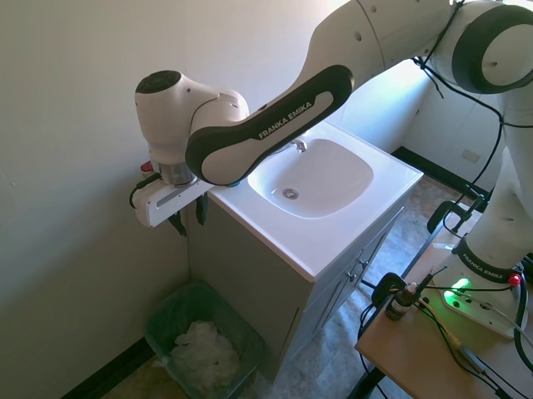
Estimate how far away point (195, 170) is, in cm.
47.0
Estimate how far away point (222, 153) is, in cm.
44.6
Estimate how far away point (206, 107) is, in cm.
50.5
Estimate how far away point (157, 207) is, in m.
0.596
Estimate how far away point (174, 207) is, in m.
0.629
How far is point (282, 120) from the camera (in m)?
0.437
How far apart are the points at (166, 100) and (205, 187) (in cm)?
22.9
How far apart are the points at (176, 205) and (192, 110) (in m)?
0.201
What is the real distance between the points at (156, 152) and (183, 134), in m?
0.062
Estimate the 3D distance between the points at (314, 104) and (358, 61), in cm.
8.3
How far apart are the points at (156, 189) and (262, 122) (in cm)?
25.2
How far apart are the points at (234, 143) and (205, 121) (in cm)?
6.7
